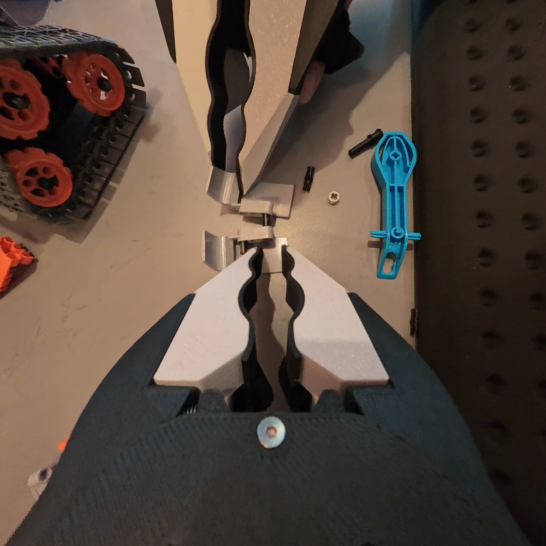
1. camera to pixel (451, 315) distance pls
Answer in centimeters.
It's about 12.4 centimetres away.
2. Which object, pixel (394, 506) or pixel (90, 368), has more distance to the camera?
Pixel (90, 368).
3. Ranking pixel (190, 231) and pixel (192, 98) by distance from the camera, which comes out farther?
Farther: pixel (190, 231)
